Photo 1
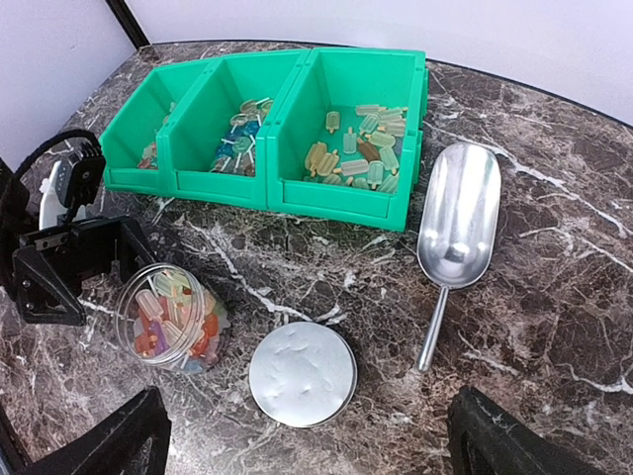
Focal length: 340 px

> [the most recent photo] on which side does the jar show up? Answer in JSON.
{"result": "left"}
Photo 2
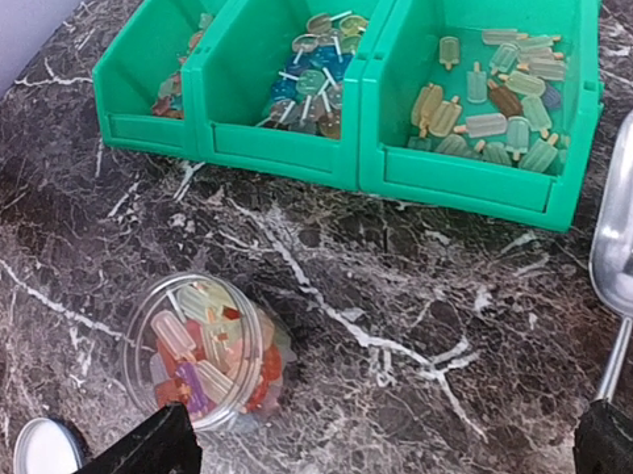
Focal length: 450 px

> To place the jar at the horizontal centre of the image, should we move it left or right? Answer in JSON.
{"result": "right"}
